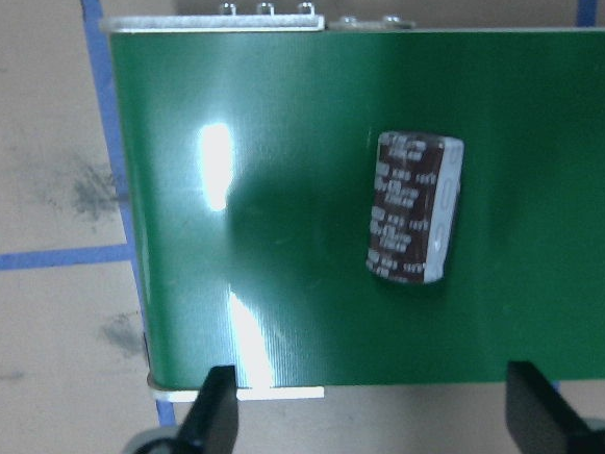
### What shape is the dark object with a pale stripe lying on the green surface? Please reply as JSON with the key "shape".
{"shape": "cylinder"}

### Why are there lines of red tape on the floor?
The lines are blue, not red.

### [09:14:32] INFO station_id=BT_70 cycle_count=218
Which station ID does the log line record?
The log line records the station ID as BT_70.

### Left of the end effector or right of it, where's the capacitor located at x=414, y=208?
Right.

### Along the approach axis, how far is the capacitor located at x=414, y=208 ahead of the jaws? Round it.
Approximately 3 cm.

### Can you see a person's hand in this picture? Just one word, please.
No

